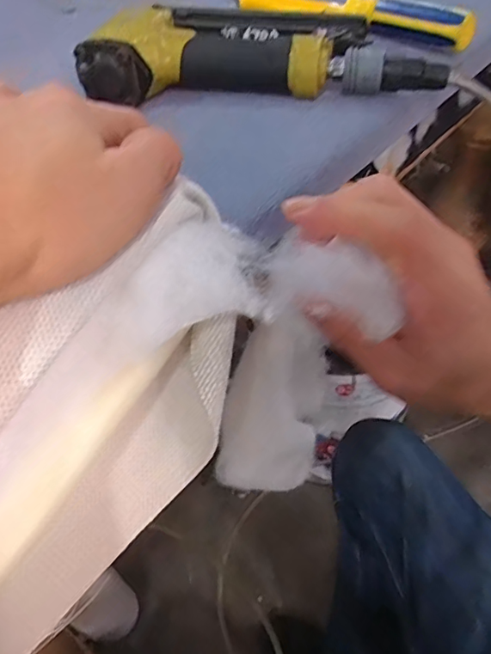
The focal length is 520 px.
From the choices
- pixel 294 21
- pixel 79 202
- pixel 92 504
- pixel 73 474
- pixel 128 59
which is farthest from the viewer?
pixel 294 21

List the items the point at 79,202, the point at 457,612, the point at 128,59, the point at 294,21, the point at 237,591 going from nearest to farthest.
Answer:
the point at 79,202, the point at 128,59, the point at 294,21, the point at 457,612, the point at 237,591

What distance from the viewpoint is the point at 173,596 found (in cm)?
84.8

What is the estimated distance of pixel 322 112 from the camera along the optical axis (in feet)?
1.218

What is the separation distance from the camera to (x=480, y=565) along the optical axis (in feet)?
1.647

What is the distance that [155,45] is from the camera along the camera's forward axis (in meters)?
0.379

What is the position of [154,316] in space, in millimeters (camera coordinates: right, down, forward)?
(-34, -4, 196)

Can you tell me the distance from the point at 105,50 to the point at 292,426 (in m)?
0.287

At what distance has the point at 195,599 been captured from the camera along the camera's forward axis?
2.771ft

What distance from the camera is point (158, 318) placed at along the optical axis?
197mm

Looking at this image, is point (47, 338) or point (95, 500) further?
point (95, 500)

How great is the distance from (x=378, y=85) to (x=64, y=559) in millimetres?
353

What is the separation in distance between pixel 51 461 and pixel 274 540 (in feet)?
2.486

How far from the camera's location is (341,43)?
416 millimetres

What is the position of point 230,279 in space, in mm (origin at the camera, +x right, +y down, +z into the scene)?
(-6, -18, 205)

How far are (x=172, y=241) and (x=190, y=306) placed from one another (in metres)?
0.026

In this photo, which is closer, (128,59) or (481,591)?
(128,59)

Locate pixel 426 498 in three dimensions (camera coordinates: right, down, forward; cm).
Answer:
(19.0, 18.1, 53.5)

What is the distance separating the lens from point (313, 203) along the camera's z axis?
0.204m

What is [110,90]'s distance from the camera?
0.380 metres

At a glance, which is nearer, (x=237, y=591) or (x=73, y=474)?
(x=73, y=474)

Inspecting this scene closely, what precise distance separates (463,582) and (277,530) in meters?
0.421

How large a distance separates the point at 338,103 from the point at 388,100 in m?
0.037
